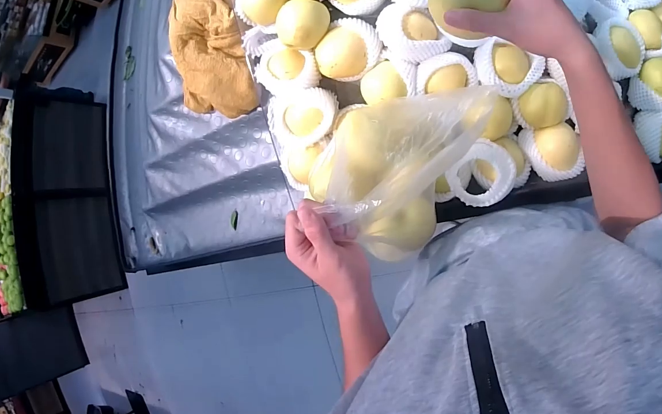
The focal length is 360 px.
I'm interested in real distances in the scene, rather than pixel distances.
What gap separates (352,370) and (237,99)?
1.618 ft

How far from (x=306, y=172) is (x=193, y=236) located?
428 mm

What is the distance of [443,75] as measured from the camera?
494 mm

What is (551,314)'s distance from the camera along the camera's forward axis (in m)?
0.23

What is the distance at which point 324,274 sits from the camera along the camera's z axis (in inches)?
13.70

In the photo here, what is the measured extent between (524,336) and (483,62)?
401 mm

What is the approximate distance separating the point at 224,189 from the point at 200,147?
11.7cm

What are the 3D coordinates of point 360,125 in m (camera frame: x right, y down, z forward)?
(0.036, -0.107, 0.459)

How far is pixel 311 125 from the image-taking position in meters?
0.57

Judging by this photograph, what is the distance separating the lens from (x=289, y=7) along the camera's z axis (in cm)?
47.7

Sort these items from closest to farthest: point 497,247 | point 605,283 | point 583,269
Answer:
point 605,283 < point 583,269 < point 497,247

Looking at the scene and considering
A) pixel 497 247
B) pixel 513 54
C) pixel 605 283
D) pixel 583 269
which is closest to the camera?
pixel 605 283

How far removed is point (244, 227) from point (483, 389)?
67.4 centimetres

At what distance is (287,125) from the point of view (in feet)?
1.92

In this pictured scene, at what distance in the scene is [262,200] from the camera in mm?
776

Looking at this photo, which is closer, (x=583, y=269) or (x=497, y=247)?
(x=583, y=269)

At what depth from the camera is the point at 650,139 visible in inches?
15.28

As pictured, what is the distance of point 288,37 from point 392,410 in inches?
19.84

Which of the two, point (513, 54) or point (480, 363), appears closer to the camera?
point (480, 363)

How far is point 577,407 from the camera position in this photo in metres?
0.15

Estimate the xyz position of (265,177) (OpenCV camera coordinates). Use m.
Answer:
(-0.139, -0.062, 0.747)

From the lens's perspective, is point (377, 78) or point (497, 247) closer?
point (497, 247)

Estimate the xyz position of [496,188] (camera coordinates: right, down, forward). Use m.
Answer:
(0.231, -0.028, 0.459)
